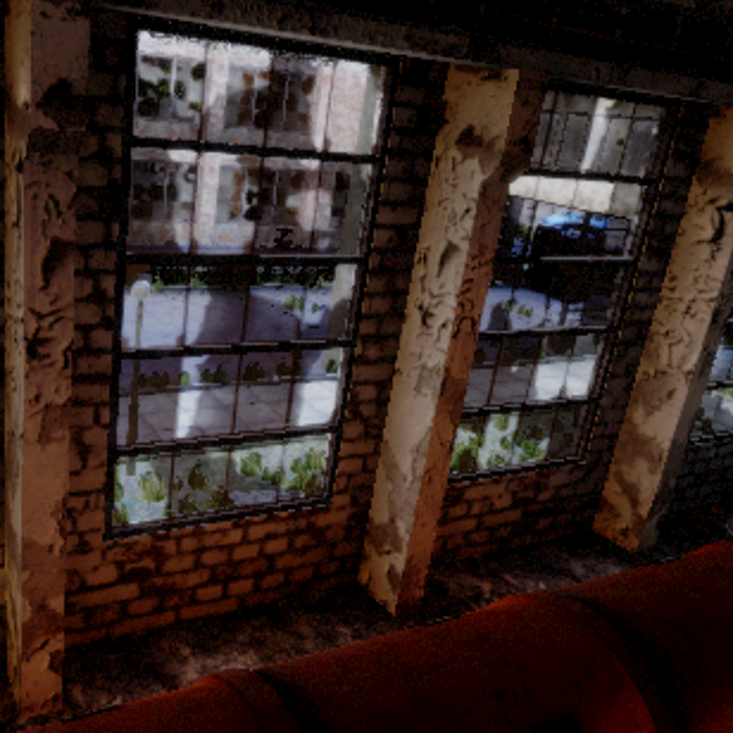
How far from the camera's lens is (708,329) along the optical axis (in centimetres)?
1115

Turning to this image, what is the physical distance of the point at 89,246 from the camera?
6634 mm

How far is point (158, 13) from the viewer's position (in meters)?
5.57

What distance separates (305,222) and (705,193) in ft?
68.0

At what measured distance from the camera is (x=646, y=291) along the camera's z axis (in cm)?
1146

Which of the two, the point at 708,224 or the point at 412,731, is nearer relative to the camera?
the point at 412,731

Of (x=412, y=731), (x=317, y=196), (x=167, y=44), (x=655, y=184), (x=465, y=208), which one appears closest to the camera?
(x=412, y=731)

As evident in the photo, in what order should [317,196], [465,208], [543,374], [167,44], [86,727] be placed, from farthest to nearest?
[317,196] > [167,44] > [543,374] > [465,208] > [86,727]

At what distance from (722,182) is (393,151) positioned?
16.6 ft

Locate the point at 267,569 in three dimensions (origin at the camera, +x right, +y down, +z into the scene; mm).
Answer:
(-1235, 2483, 9220)

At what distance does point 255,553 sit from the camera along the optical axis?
9019 mm

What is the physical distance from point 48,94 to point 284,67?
2439 cm

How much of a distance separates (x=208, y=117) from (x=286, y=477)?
56.5 ft

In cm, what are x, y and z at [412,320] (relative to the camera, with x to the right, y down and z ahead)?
(48, -54, 896)

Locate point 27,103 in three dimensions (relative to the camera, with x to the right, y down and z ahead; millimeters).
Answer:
(-2445, -1903, 5181)

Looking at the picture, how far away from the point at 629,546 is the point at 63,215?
32.5ft

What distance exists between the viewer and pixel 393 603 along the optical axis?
956cm

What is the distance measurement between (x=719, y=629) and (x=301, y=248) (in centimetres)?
2398

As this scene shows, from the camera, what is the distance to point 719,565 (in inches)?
318

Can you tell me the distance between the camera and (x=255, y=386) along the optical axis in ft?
59.0

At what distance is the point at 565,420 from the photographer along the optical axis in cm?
1920

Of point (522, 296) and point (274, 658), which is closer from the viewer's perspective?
point (274, 658)
